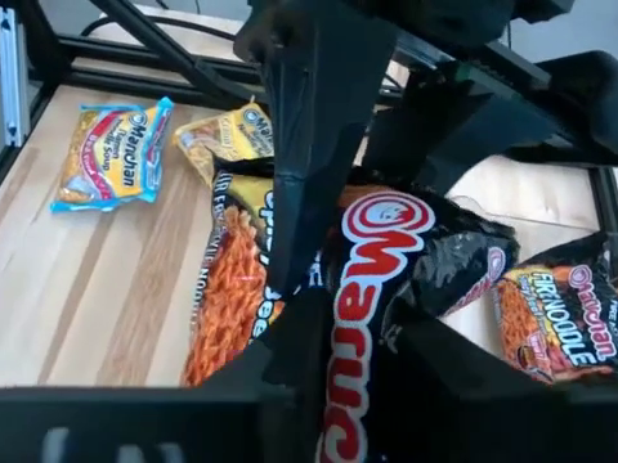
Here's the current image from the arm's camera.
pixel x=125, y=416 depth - 3.4 centimeters.
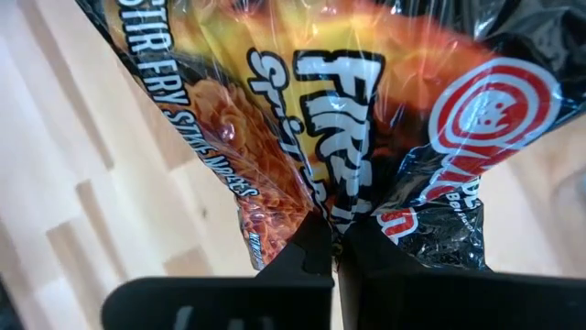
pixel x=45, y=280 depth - 27.3 centimeters.
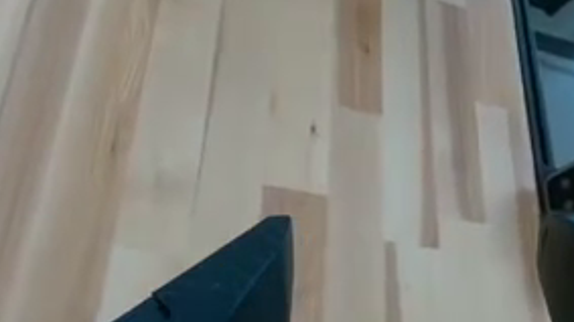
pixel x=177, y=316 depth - 7.1 centimeters.
